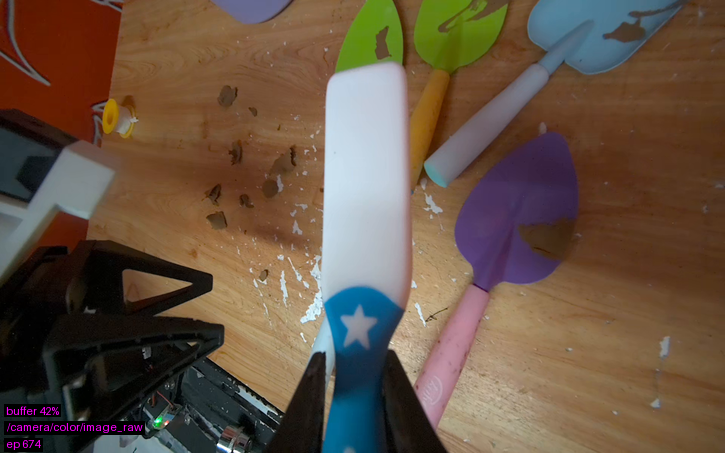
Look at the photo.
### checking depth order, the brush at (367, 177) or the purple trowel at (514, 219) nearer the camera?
brush

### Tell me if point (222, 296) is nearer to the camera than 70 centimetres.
Yes.

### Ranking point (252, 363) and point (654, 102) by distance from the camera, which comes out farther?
point (252, 363)

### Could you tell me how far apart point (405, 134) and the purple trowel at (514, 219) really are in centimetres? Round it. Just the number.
16

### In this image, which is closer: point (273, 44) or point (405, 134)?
point (405, 134)

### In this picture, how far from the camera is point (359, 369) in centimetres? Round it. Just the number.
7

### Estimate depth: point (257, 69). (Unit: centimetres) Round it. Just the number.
33

